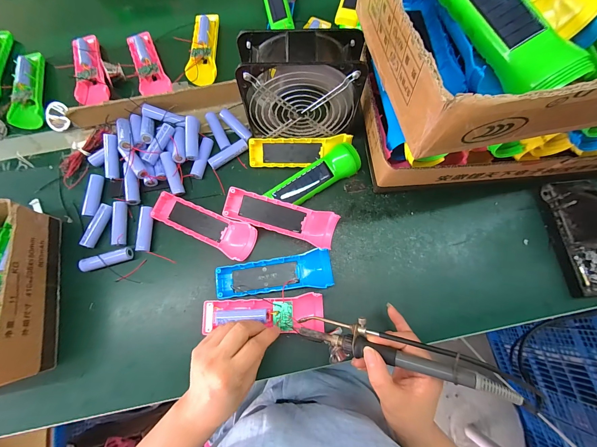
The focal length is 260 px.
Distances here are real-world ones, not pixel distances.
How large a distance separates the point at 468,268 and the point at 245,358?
0.319 m

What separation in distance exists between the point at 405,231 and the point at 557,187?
0.223m

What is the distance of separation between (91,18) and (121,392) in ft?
2.805

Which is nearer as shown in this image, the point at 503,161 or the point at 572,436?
the point at 503,161

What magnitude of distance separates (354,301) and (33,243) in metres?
0.428

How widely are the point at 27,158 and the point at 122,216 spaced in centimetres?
20.8

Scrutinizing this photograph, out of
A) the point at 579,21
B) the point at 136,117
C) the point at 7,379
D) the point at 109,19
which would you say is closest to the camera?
the point at 579,21

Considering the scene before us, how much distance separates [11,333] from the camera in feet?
0.951

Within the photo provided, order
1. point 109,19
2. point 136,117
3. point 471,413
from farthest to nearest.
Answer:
point 471,413 > point 109,19 > point 136,117

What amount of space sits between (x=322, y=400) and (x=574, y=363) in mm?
811

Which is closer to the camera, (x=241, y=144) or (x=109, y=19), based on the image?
(x=241, y=144)

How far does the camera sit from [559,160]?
0.329 meters

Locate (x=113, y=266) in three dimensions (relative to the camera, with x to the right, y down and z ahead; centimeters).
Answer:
(-26.2, 6.0, 36.7)

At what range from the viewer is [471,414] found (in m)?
0.896

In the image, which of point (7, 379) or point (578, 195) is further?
point (578, 195)

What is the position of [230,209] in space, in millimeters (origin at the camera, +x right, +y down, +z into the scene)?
(-95, -19, 364)

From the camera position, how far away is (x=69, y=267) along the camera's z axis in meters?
0.373

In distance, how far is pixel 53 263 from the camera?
14.33 inches

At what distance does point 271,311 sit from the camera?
329mm

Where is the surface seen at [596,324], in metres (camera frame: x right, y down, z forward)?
(0.710, 0.241, 0.618)

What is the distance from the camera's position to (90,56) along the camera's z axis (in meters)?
0.460

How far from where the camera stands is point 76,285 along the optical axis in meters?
0.368

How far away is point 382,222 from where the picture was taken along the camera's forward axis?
0.384m
